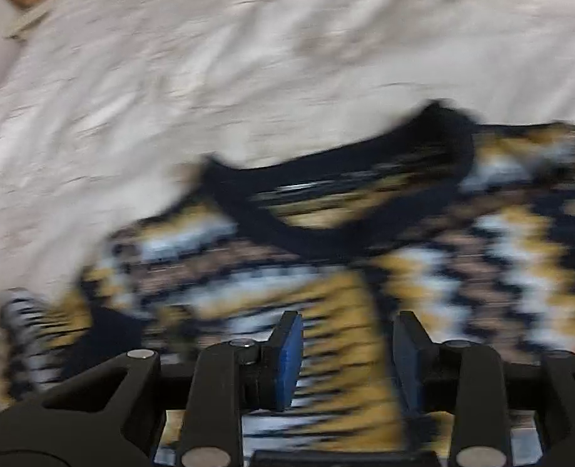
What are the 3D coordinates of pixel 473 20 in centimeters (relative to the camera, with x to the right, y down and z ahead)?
(15.3, -18.0, 34.1)

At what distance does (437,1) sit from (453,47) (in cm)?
7.5

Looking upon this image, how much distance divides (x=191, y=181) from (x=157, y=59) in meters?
0.244

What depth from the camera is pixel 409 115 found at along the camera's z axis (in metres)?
0.318

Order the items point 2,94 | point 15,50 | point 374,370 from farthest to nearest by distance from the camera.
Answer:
point 15,50 → point 2,94 → point 374,370

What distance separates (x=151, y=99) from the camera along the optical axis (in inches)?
18.60

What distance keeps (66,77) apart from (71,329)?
1.507ft

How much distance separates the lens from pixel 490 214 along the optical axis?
250 mm

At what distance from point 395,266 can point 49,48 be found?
78.1 centimetres

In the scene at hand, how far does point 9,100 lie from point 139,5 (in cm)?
27.6

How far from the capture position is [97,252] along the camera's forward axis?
376 millimetres

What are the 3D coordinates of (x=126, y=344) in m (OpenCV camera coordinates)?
(-0.114, 0.077, 0.307)

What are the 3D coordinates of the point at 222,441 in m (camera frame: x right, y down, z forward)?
(-0.010, 0.031, 0.064)

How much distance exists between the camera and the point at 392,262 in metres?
0.262

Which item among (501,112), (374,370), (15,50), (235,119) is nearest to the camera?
(374,370)

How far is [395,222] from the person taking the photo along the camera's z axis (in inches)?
10.88

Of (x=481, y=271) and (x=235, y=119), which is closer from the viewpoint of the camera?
(x=481, y=271)

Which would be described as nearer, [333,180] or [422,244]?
[422,244]

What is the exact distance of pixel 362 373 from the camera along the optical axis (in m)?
0.234

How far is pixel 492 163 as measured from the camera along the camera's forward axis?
0.268 meters

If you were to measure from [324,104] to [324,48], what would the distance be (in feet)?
0.262

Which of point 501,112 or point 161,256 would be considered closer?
point 501,112

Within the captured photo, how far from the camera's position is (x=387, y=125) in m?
0.324
